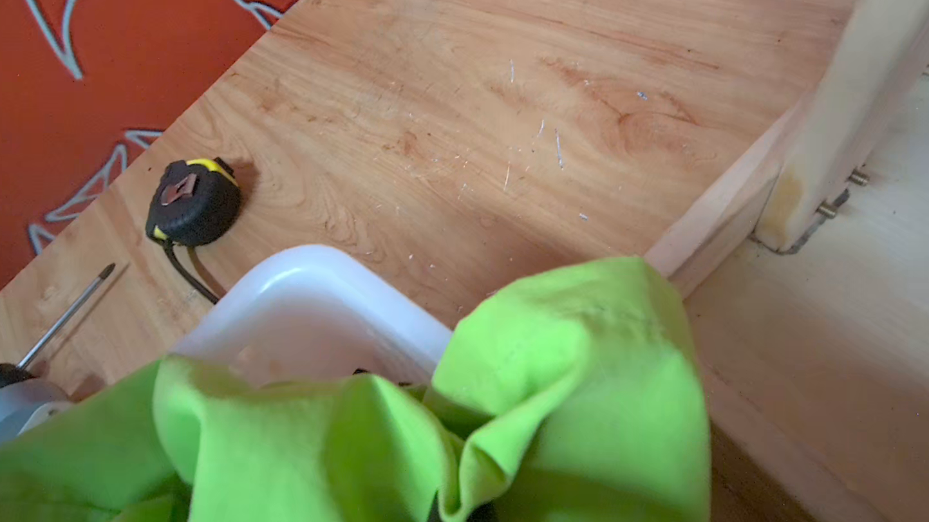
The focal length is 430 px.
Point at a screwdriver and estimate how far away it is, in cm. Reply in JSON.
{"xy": [65, 315], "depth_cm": 37.9}
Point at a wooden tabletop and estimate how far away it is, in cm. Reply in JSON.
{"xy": [494, 86], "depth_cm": 34.0}
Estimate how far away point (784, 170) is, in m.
0.182
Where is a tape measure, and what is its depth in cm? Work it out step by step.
Position in the image: (193, 200)
Edges: (148, 212), (225, 233)
Size in the image = sqrt((225 - 148)^2 + (233 - 212)^2) = 80 px
Real size: about 6.2 cm
Depth = focal length * real size / size in the image = 430 * 6.2 / 80 = 33.3 cm
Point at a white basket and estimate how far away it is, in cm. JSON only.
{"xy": [319, 287], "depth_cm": 17.6}
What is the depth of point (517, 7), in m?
0.375
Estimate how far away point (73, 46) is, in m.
0.431
